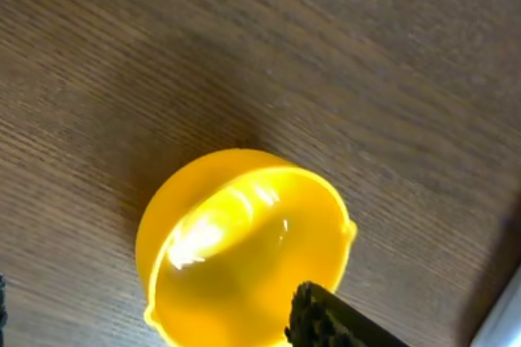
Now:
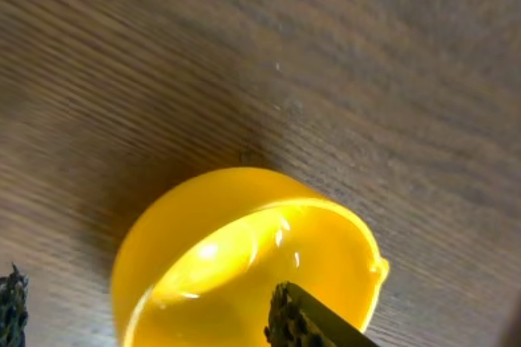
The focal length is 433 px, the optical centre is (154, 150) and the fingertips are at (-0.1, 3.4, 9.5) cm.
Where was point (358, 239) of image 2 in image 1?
[332, 205]
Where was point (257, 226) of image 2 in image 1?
[252, 198]
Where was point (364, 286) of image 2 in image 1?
[338, 247]
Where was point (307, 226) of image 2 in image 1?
[293, 196]
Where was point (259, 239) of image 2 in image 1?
[254, 210]
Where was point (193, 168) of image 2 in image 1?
[201, 151]
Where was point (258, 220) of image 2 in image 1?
[253, 191]
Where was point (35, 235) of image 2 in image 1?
[73, 204]
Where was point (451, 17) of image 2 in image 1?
[408, 36]
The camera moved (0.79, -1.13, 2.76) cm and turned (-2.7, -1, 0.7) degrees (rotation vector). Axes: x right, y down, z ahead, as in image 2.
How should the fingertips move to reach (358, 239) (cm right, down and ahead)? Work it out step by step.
Same point in image 1: (332, 205)
Lens distortion: small
Without the rotation = (332, 205) rotated by (2.7, 1, -0.7) degrees = (341, 182)
Shift in y = 182 - 239 = -57 px
Pixels from centre = 182 - 150 = 32 px
Depth = (focal length · move down - pixels from centre · move ahead) / shift = (433 · (-1.13) - 32 · 2.76) / (-57) = (-489.29 - 88.32) / (-57) = -577.61 / (-57) = 10.1 cm
Right of the camera = (x - centre x) · depth / focal length = (358 - 154) · 10.1 / 433 = 4.8 cm
Down from the camera = (y - centre y) · depth / focal length = (239 - 150) · 10.1 / 433 = 2.1 cm
Offset = (right, down, depth) - fingertips = (4.8, 2.1, 10.1) - (-0.1, 3.4, 9.5) = (4.9, -1.3, 0.6) cm
Between the fingers? maybe
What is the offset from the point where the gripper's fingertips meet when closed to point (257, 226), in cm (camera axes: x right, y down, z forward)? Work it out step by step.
Same point in image 1: (252, 198)
Lens distortion: small
Without the rotation = (252, 198) rotated by (2.7, 1, -0.7) degrees = (260, 176)
Shift in y = 176 - 226 = -50 px
Pixels from centre = 176 - 150 = 26 px
Depth = (focal length · move down - pixels from centre · move ahead) / shift = (433 · (-1.13) - 26 · 2.76) / (-50) = (-489.29 - 71.76) / (-50) = -561.05 / (-50) = 11.2 cm
Right of the camera = (x - centre x) · depth / focal length = (257 - 154) · 11.2 / 433 = 2.7 cm
Down from the camera = (y - centre y) · depth / focal length = (226 - 150) · 11.2 / 433 = 2.0 cm
Offset = (right, down, depth) - fingertips = (2.7, 2.0, 11.2) - (-0.1, 3.4, 9.5) = (2.8, -1.4, 1.7) cm
Between the fingers? no
